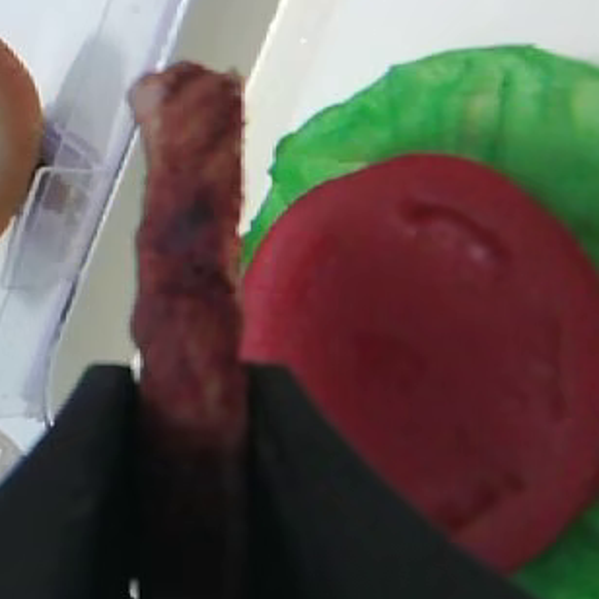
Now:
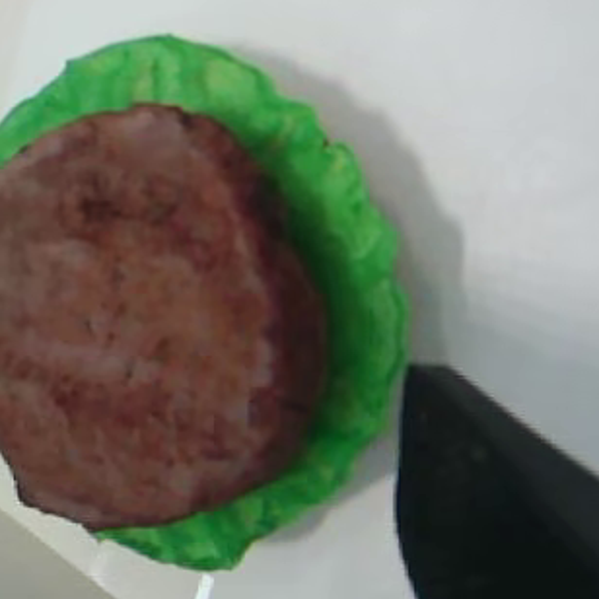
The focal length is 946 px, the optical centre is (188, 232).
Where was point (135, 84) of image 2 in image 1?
[474, 100]
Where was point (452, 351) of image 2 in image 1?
out of view
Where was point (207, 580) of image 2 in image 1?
out of view
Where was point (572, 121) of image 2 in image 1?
out of view
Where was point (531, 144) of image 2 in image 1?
out of view
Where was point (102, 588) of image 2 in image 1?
out of view
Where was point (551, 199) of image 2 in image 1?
out of view
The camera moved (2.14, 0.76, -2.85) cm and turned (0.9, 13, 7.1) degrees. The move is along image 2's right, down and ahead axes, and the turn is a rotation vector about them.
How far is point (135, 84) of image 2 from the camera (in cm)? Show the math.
In image 1: (474, 100)
Lens distortion: small
Corrected for the turn = (474, 100) rotated by (-0.9, -13, -7.1) degrees = (235, 100)
Shift in x = 235 - 135 = 100 px
Pixels from centre = 235 - 188 = 47 px
Depth = (focal length × move right - pixels from centre × move ahead) / shift = (946 × 2.14 - 47 × (-2.85)) / 100 = (2024.44 - (-133.95)) / 100 = 2158.39 / 100 = 21.6 cm
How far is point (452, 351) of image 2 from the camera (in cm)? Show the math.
In image 1: out of view, so can't triangulate
Depth by eye ≈ 20.6 cm
